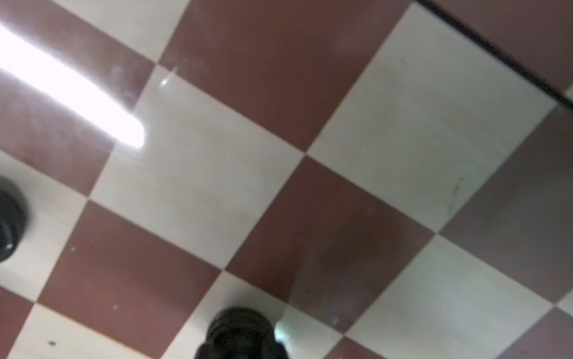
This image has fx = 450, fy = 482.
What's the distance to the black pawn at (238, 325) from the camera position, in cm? 9.8
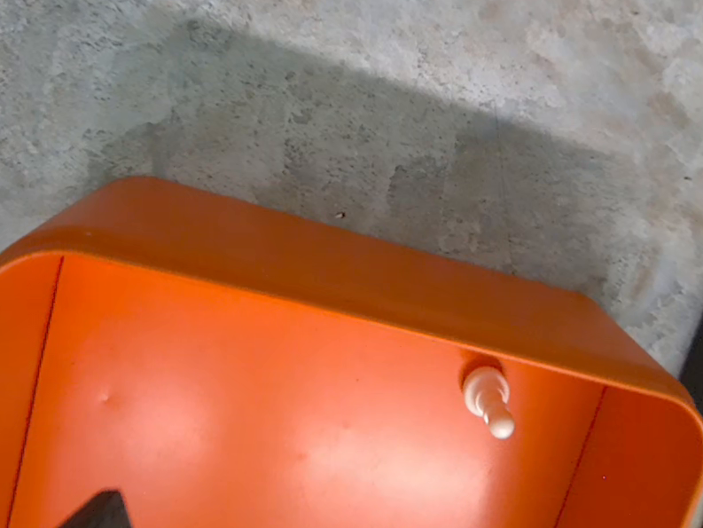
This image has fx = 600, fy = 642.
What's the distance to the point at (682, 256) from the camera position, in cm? 20.3
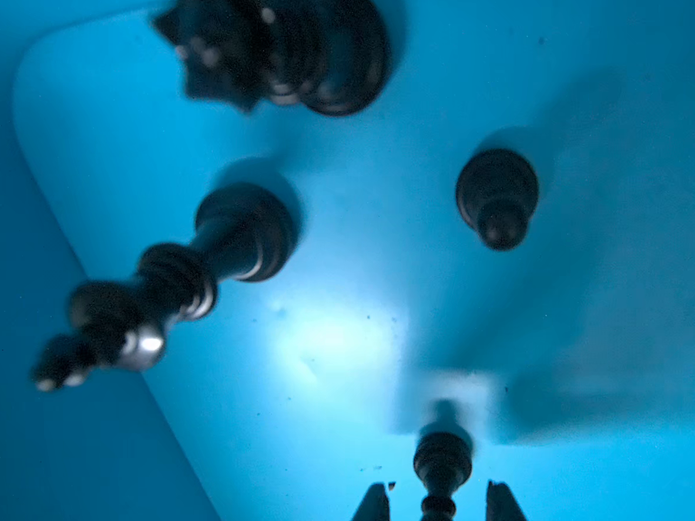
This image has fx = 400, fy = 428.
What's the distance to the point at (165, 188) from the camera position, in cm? 9.6
